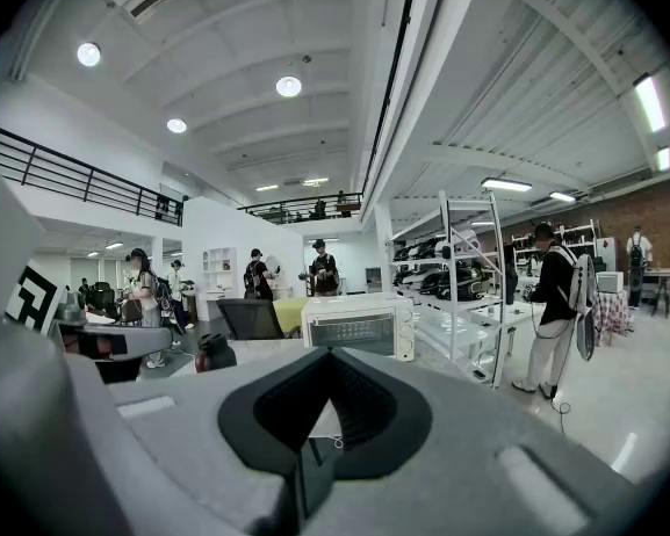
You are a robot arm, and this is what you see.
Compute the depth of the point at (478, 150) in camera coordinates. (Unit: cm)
around 171.9 centimeters
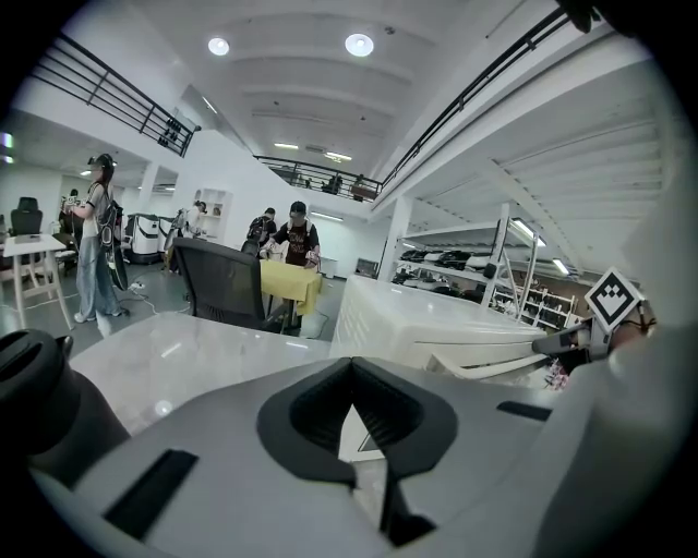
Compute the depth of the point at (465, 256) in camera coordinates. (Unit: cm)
around 141.3 centimeters
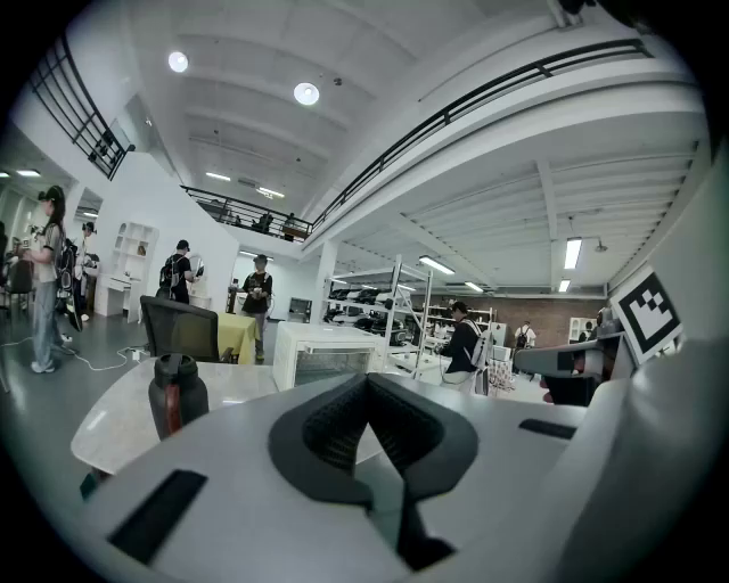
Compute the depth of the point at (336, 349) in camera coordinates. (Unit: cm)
around 54.5 centimeters
